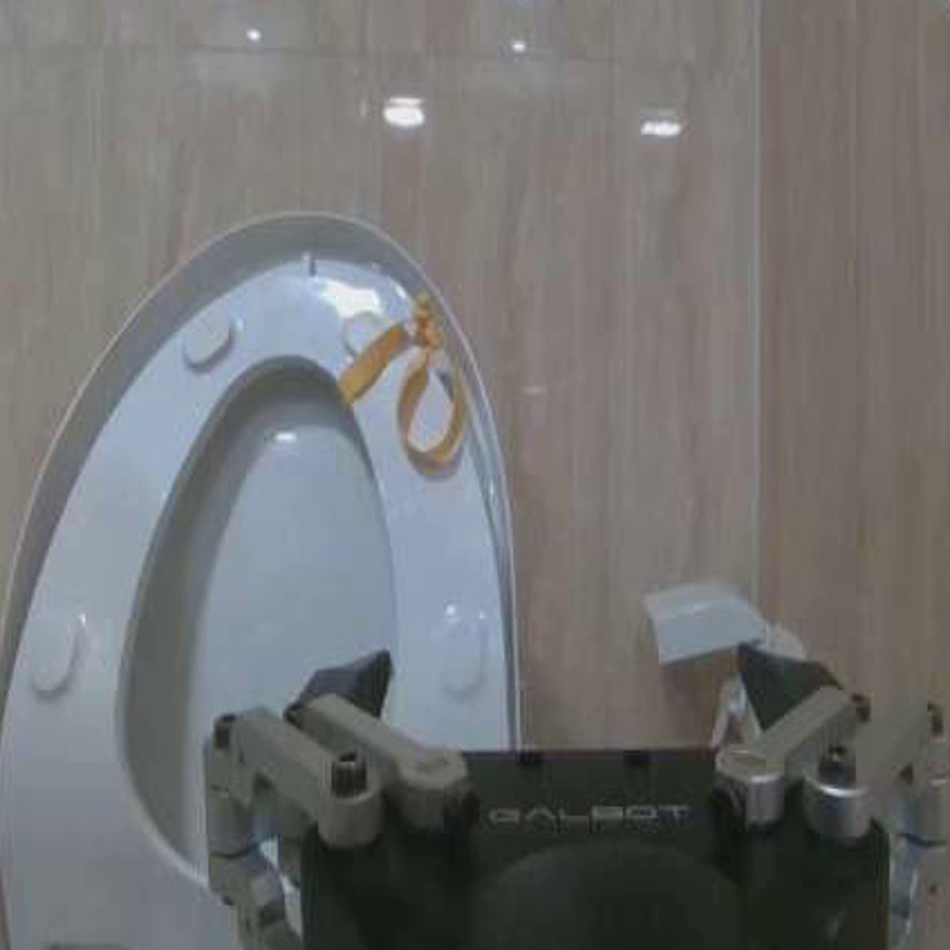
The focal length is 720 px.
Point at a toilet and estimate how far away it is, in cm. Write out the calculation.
Pixel: (243, 529)
Opposite edges: (11, 580), (513, 628)
Size in the image = √((513 − 11)² + (628 − 580)²) = 504 px
Actual size ≈ 38.4 cm
Depth = focal length × actual size ÷ size in the image = 720 × 38.4 ÷ 504 = 54.9 cm
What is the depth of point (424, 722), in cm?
51.0
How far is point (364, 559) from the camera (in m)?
0.60
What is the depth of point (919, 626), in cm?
49.8
